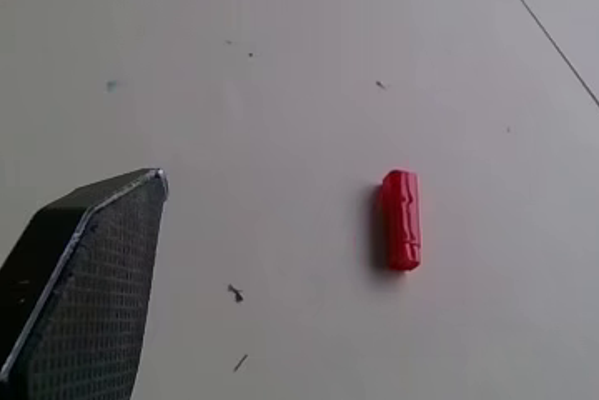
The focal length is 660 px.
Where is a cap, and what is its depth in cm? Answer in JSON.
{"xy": [398, 222], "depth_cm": 21.2}
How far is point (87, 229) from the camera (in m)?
0.074
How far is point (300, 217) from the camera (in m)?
0.208
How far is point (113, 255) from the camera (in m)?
0.080
